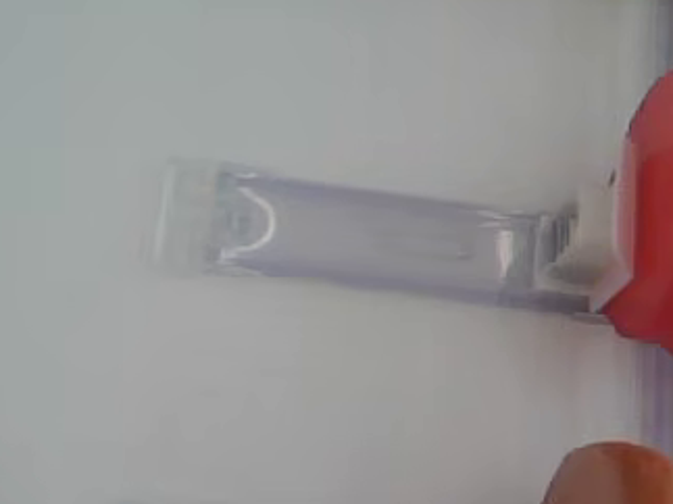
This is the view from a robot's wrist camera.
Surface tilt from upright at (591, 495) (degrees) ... 3
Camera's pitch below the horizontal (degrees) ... 71
